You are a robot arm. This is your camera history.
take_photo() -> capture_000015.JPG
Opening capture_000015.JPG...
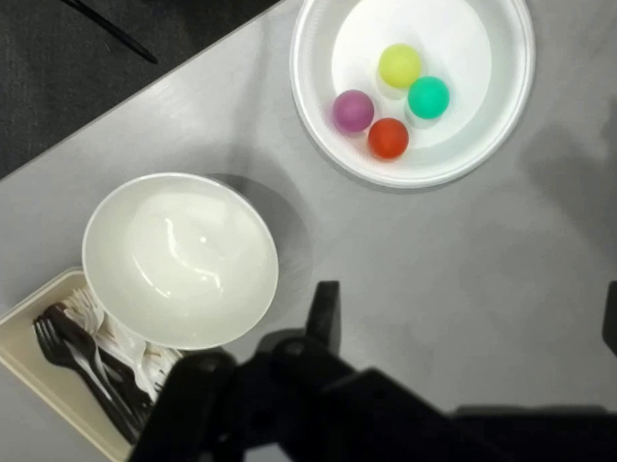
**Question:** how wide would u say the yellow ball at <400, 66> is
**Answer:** About 0.039 metres, judging by the image.

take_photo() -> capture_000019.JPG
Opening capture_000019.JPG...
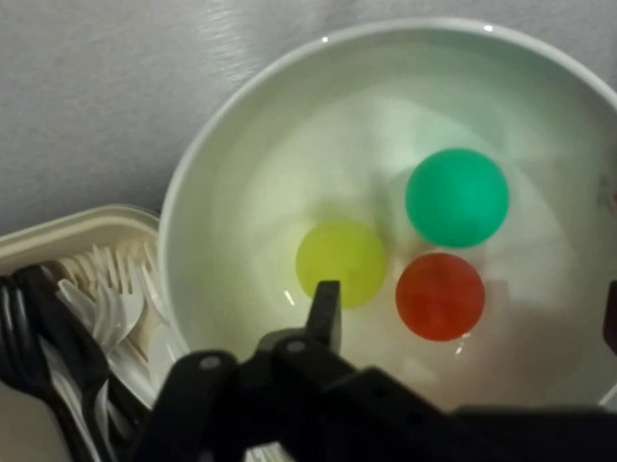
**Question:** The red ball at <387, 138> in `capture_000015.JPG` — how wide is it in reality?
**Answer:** 0.039 metres

